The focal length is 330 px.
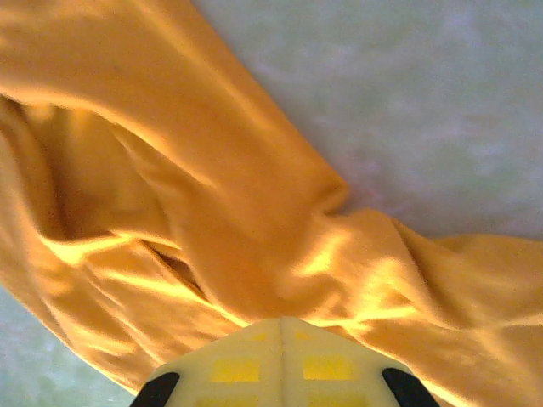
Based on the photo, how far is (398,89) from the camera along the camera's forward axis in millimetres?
138

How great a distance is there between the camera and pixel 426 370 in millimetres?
170

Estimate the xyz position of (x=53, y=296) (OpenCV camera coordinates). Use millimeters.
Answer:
(-129, 55, 195)

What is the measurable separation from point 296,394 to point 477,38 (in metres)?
0.14

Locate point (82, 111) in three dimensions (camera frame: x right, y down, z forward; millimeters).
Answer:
(-96, -46, 167)

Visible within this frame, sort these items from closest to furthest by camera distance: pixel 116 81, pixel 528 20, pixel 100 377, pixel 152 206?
pixel 528 20 → pixel 116 81 → pixel 152 206 → pixel 100 377

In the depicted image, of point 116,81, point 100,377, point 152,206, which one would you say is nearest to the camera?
point 116,81

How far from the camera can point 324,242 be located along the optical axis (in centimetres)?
15.1

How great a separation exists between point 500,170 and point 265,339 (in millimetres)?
127

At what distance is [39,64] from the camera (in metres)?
0.15

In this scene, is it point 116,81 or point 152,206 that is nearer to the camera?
point 116,81

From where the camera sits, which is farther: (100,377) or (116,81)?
(100,377)

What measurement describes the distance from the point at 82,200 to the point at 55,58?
70 mm

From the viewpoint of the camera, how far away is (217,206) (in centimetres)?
16.0

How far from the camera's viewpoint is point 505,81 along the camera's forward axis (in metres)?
0.13

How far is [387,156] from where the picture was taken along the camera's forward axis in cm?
14.7

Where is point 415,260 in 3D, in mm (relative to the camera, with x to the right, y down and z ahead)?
(66, 26, 151)

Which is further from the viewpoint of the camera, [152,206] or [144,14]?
[152,206]

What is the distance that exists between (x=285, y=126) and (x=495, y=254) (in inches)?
4.28

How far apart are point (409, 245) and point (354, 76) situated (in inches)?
3.10

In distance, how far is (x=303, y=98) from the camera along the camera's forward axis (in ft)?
0.48

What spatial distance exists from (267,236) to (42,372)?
209 mm

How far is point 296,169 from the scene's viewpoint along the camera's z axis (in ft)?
0.50
